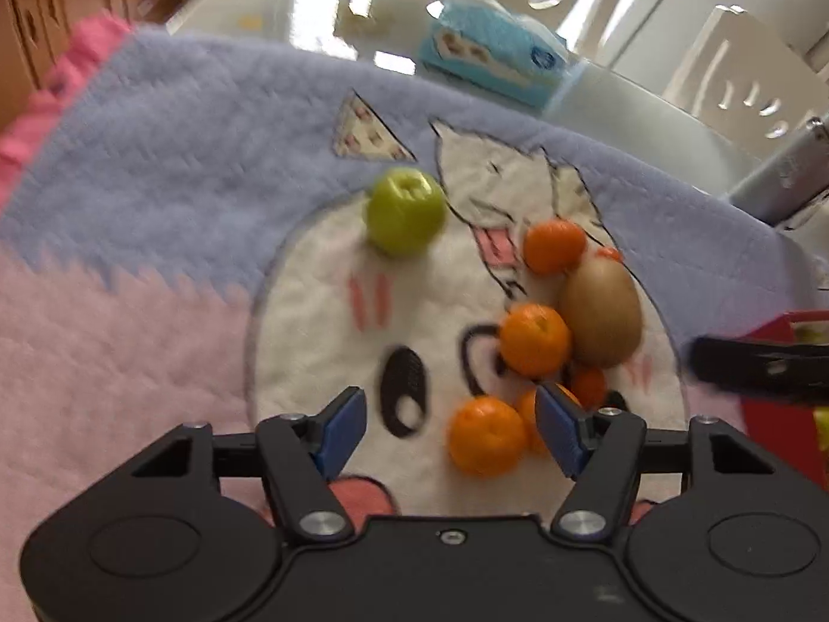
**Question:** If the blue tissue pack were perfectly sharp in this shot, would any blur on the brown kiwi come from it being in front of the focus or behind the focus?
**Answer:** In front of the focus.

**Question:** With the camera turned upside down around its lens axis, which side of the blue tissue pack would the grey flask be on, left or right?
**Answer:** Left.

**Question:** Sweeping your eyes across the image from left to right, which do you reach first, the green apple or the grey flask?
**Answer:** The green apple.

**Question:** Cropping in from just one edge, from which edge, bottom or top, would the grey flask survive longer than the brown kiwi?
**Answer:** Bottom.

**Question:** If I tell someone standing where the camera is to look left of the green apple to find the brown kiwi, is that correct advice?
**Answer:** No.

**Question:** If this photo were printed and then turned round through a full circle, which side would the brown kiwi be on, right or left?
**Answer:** Right.

